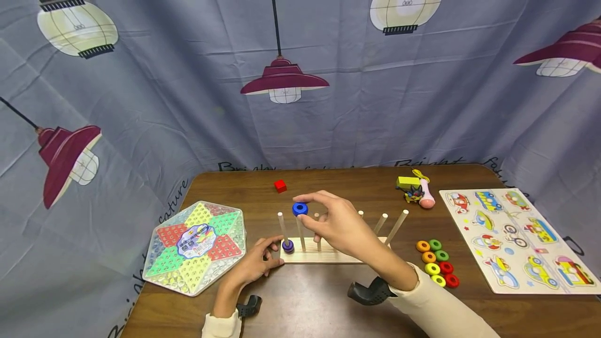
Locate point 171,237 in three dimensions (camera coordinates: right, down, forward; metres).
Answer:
(-0.346, 0.213, 0.617)

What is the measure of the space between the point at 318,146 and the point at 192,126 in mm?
370

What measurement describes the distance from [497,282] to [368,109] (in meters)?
0.52

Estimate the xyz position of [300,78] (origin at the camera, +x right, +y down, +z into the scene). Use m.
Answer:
(0.012, -0.229, 0.502)

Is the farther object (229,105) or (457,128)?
(457,128)

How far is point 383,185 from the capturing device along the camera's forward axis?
705 mm

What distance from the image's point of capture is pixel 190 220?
0.65 metres

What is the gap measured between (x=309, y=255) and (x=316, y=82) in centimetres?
46.3

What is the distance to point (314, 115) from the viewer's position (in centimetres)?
58.4

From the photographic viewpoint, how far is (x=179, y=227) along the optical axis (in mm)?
638

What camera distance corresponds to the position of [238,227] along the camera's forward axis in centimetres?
62.8

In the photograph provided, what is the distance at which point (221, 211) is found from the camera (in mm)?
668

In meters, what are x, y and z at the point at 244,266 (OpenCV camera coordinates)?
(-0.110, 0.233, 0.475)

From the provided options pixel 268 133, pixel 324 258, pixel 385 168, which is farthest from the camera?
pixel 385 168

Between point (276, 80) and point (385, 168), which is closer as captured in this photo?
point (276, 80)

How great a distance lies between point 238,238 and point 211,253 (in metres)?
0.08

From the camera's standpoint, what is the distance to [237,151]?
72.0 cm

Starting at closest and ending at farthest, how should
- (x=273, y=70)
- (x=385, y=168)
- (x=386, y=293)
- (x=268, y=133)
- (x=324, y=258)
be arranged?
(x=386, y=293), (x=273, y=70), (x=324, y=258), (x=268, y=133), (x=385, y=168)

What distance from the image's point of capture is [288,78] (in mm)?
500

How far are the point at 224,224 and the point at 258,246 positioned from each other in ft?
0.54

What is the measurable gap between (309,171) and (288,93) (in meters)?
0.34

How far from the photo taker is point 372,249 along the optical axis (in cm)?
30.5

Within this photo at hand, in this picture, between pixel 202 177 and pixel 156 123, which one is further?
pixel 202 177
